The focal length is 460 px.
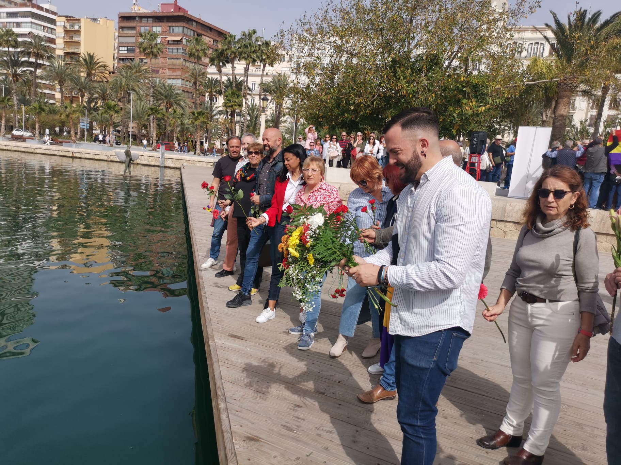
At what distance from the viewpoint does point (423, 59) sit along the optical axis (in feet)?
46.5

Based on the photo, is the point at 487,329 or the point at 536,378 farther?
the point at 487,329

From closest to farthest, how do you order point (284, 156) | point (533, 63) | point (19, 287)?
point (284, 156)
point (19, 287)
point (533, 63)

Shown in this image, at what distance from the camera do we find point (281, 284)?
2.94 m

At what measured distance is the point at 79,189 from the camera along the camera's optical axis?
2066 centimetres

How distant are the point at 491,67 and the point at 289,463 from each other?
14.6 metres

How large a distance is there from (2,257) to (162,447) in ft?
24.6

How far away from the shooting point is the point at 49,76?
70.9m

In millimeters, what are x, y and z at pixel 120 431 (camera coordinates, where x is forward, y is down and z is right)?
(4301, 1858, -1766)

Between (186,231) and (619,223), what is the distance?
500 inches

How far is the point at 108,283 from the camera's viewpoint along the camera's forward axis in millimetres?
8594

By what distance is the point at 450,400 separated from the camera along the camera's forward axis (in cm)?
393

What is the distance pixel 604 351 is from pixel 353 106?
468 inches

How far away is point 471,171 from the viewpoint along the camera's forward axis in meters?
16.7

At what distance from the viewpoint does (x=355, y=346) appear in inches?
195

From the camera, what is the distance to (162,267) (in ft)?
32.8

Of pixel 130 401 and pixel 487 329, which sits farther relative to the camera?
pixel 487 329

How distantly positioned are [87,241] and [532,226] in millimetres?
11069

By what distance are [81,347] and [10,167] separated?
27.7 meters

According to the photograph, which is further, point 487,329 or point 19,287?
point 19,287

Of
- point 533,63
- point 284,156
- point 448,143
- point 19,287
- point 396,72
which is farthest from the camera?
point 533,63

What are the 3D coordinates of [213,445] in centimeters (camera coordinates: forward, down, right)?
(432, 199, -90)

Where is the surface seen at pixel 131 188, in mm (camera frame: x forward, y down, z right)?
(23031, -2197, -8931)
